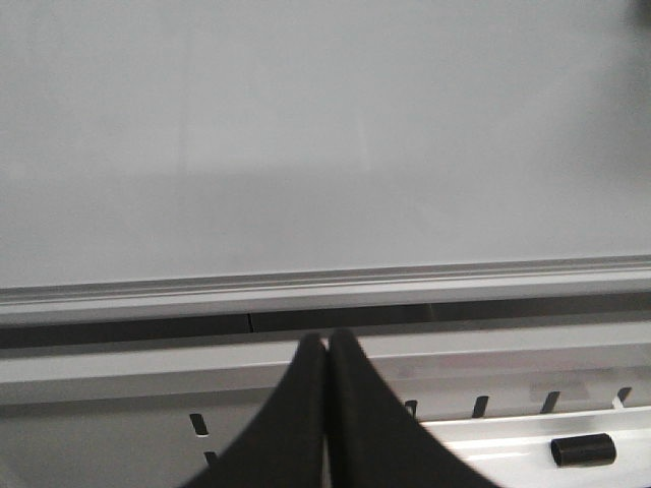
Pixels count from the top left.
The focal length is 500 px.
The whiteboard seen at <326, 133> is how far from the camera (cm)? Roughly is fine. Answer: 24 centimetres
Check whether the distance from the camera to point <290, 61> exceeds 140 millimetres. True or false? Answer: true
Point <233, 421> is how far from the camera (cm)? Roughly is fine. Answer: 29 centimetres
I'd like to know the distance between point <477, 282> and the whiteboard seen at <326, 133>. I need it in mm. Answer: 101 millimetres
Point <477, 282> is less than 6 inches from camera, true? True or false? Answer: false
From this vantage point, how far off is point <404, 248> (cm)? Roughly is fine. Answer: 25 centimetres
